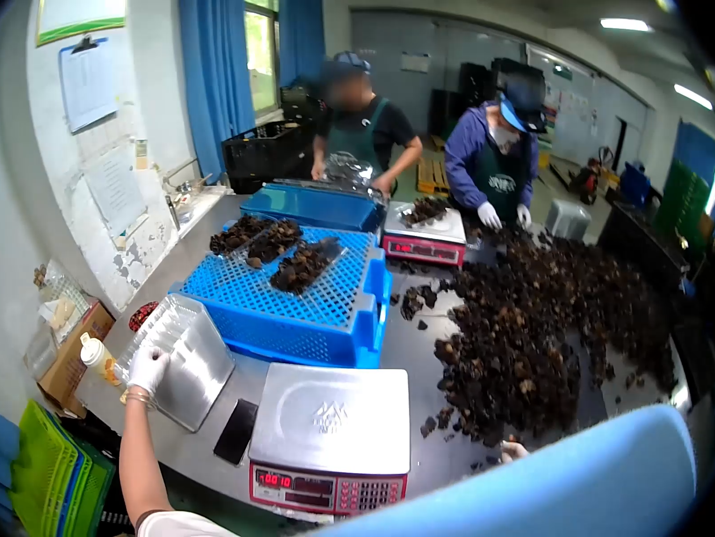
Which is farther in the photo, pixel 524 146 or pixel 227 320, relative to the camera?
pixel 524 146

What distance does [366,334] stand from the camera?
0.622m

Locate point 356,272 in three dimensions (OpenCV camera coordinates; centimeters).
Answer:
(-0.2, 1.0, 67.4)

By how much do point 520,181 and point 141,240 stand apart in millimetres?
1671

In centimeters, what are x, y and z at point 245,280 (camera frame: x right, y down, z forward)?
(-28.1, 3.0, 65.3)

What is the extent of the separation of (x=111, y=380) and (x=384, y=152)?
4.558 feet

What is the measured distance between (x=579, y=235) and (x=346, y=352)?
133.1 centimetres

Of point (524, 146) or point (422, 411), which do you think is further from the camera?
point (524, 146)

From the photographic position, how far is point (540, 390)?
500mm

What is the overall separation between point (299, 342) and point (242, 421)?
23.4 centimetres

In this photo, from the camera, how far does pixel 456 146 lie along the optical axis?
1066 mm

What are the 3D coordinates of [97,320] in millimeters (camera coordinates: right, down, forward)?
(-961, 191, 659)

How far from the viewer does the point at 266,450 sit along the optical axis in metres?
0.405

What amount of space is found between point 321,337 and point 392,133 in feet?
3.261

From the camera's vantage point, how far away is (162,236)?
37.43 inches

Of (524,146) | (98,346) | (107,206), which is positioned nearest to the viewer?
(98,346)

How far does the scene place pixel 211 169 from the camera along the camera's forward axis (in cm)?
162.0

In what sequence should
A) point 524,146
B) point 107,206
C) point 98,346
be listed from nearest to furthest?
point 98,346 < point 107,206 < point 524,146

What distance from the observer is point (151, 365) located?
0.330 metres

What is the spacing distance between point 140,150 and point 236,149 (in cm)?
75.5

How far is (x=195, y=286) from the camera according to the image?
2.074 feet

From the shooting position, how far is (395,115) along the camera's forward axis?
3.643 ft

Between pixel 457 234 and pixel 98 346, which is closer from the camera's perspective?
pixel 98 346
